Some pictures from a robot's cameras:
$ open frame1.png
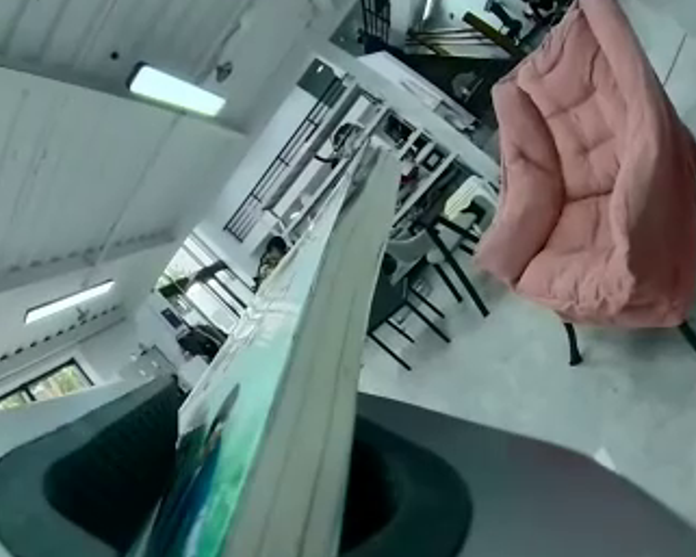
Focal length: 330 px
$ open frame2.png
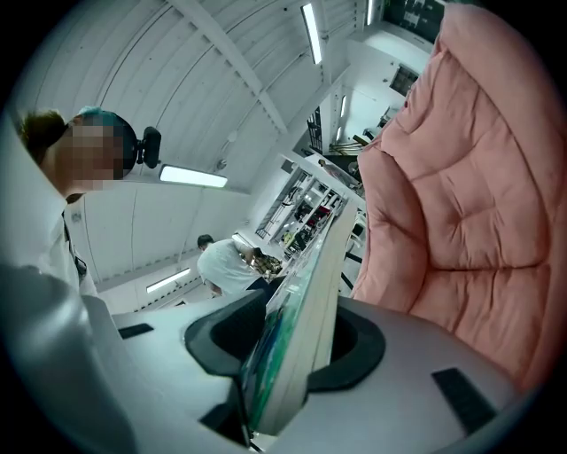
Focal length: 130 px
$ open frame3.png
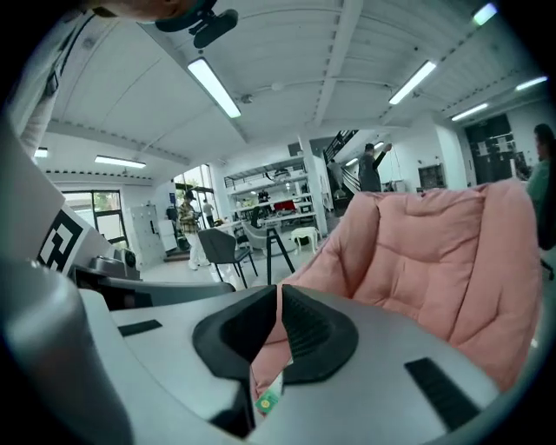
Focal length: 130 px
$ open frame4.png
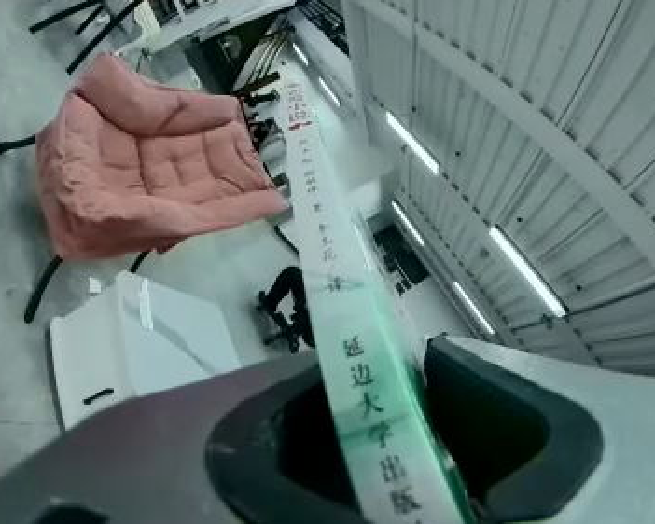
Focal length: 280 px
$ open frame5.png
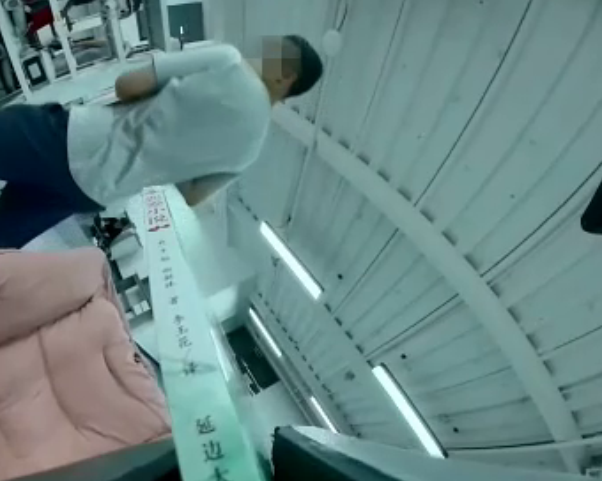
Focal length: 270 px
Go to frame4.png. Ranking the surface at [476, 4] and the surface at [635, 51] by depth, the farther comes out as the surface at [476, 4].
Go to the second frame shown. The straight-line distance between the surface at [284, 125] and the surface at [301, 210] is 2.01 m.
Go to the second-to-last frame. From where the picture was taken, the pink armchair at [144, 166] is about 1.00 m away.
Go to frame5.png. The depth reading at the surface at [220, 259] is 4.36 m.
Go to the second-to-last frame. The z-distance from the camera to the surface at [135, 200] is 0.68 m.
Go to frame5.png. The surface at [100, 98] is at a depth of 3.34 m.
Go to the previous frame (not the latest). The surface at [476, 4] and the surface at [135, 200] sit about 2.58 m from each other.
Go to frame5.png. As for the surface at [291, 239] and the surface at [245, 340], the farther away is the surface at [245, 340].
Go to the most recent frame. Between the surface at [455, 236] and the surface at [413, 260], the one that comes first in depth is the surface at [455, 236].
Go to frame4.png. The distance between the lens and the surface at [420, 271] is 5.10 m.
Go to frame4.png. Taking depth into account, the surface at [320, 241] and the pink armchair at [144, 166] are 1.19 m apart.
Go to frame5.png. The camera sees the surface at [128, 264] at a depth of 3.99 m.
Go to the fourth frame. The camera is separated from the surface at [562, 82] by 1.22 m.
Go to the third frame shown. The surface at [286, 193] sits 3.04 m from the camera.
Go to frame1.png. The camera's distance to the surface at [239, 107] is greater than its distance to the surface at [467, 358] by 1.48 m.
